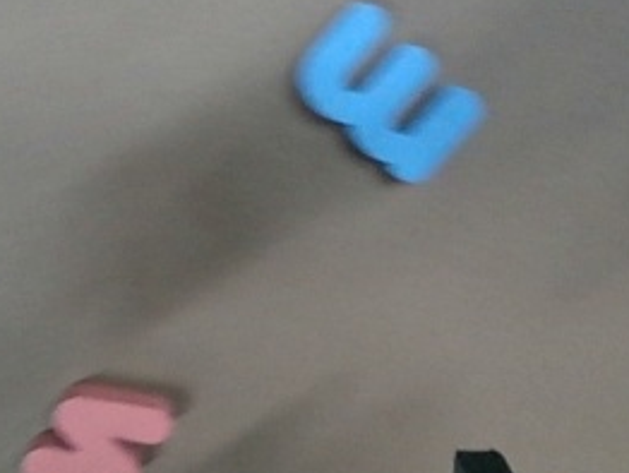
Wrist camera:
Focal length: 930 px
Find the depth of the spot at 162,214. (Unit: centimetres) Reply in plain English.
Its depth is about 20.5 centimetres.
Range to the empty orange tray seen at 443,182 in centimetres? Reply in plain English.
I can't answer that: there isn't an empty orange tray in the photo.
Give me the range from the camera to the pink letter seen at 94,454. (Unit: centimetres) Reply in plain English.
Looks like 21.3 centimetres.
